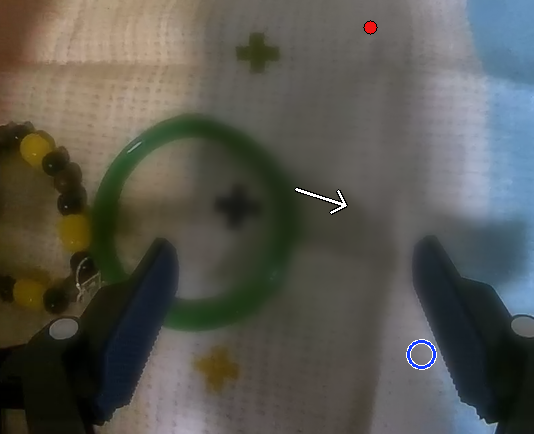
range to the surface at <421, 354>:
12.5 cm
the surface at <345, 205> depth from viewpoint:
13.4 cm
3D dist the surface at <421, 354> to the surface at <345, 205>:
5.6 cm
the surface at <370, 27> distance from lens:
13.9 cm
